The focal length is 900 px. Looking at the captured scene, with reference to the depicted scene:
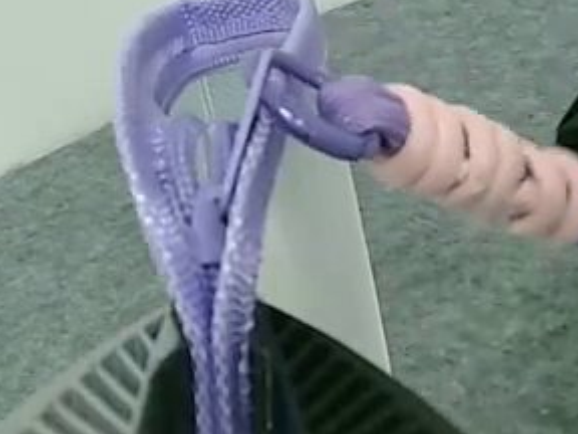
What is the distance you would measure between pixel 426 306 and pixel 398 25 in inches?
12.71

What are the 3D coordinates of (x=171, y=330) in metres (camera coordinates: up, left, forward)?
(-0.016, 0.017, 0.132)

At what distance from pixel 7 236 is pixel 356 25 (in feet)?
1.047

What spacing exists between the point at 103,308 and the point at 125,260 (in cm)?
3.8

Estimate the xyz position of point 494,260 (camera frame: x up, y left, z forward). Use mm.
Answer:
(-21, -99, 440)

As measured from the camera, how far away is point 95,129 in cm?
60.6

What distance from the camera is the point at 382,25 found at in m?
0.685

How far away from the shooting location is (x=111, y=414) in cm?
11.0

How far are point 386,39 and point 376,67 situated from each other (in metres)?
0.045

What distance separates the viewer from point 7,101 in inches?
21.95

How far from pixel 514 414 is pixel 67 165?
0.330 m

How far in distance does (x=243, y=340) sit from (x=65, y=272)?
36.0cm

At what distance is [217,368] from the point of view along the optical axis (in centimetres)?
13.3

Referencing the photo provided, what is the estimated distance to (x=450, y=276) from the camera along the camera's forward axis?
0.435 m

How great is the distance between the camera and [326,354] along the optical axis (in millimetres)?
125

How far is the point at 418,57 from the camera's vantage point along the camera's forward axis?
632mm

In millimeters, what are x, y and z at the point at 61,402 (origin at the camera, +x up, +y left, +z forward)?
(-23, 28, 112)

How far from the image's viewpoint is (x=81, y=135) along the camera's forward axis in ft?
1.970
